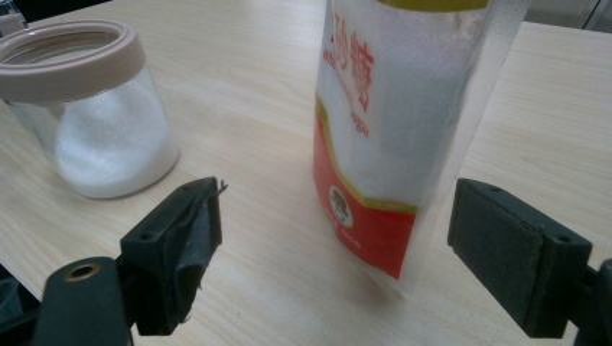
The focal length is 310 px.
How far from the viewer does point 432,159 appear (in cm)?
10.0

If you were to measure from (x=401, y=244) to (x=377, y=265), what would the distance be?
2.9 cm

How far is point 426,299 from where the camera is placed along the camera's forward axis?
159mm

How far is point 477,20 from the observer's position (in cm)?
7.0

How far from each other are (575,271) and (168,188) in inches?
8.55

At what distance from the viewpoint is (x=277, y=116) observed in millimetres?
279

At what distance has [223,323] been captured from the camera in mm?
150

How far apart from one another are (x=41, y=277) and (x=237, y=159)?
135 mm

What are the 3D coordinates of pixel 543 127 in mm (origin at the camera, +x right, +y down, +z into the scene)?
(196, -38, 255)

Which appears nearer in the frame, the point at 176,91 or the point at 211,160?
the point at 211,160

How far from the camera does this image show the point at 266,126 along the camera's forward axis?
0.882ft

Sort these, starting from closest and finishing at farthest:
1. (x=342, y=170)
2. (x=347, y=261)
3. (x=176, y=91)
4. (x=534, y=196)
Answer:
1. (x=342, y=170)
2. (x=347, y=261)
3. (x=534, y=196)
4. (x=176, y=91)

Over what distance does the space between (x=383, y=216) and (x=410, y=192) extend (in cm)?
1.9

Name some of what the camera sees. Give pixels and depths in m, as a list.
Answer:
- sugar pouch (403, 130): 0.099 m
- jar (108, 136): 0.184 m

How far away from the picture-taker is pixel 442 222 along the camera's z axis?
0.629 feet

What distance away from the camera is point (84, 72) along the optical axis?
15.5 centimetres

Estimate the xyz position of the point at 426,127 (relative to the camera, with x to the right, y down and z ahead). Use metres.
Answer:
(0.037, -0.014, 0.094)

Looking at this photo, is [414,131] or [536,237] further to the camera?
[414,131]
